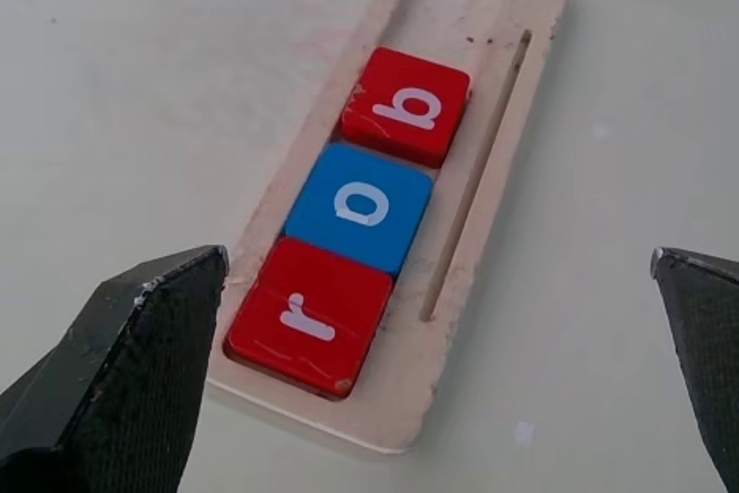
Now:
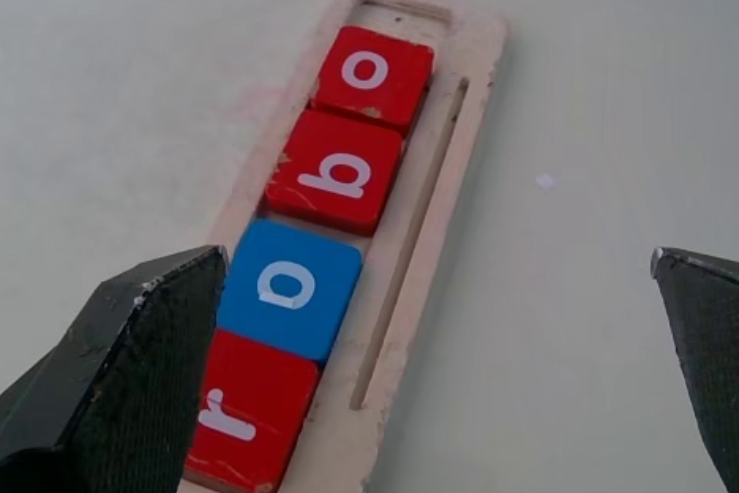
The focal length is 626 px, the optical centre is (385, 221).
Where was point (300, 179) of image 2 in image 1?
[374, 108]
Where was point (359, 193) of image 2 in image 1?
[430, 125]
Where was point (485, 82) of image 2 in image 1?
[547, 36]
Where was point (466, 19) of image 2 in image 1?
out of view
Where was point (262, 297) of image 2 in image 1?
[339, 214]
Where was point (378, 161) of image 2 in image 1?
[447, 98]
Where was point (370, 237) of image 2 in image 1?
[439, 167]
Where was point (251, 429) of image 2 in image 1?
[331, 330]
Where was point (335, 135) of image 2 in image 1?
[406, 71]
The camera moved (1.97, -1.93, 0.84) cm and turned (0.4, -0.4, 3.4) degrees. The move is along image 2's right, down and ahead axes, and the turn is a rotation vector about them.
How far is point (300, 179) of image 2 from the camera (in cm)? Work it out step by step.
Match in image 1: (374, 108)
Lens distortion: small
Without the rotation = (374, 108) rotated by (-0.4, 0.4, -3.4) degrees = (372, 113)
Shift in x = 372 − 300 = 72 px
Pixels from centre = 372 − 385 = -13 px
Depth = (focal length × move right − pixels from centre × move ahead) ÷ shift = (626 × 1.97 − (-13) × 0.84) ÷ 72 = (1233.22 − (-10.92)) ÷ 72 = 1244.14 ÷ 72 = 17.3 cm
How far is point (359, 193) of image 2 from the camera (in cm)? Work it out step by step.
Match in image 1: (430, 125)
Lens distortion: small
Without the rotation = (430, 125) rotated by (-0.4, 0.4, -3.4) degrees = (429, 127)
Shift in x = 429 − 359 = 70 px
Pixels from centre = 429 − 385 = 44 px
Depth = (focal length × move right − pixels from centre × move ahead) ÷ shift = (626 × 1.97 − 44 × 0.84) ÷ 70 = (1233.22 − 36.96) ÷ 70 = 1196.26 ÷ 70 = 17.1 cm
